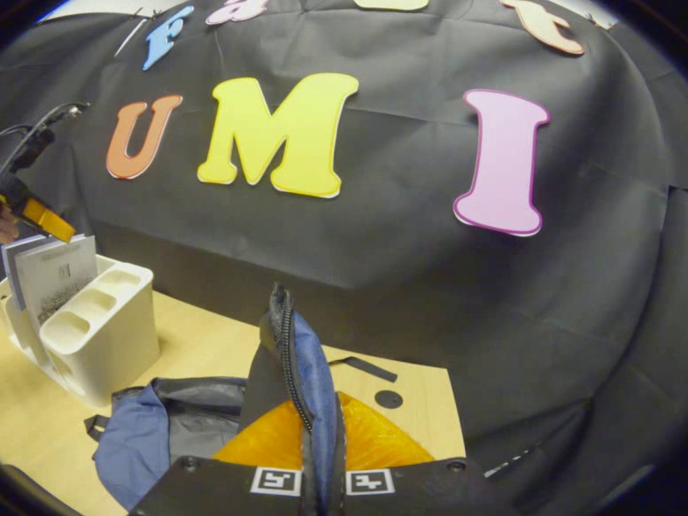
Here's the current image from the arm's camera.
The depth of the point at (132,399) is 12.4 in.
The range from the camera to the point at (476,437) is 22.0 in.
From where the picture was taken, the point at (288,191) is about 22.6 in away.
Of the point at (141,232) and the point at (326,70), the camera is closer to the point at (326,70).
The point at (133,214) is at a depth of 26.9 in.
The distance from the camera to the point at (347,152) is 20.6 in.
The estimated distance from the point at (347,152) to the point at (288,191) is 5.9 in.
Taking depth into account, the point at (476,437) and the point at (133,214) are 46.8 in apart.
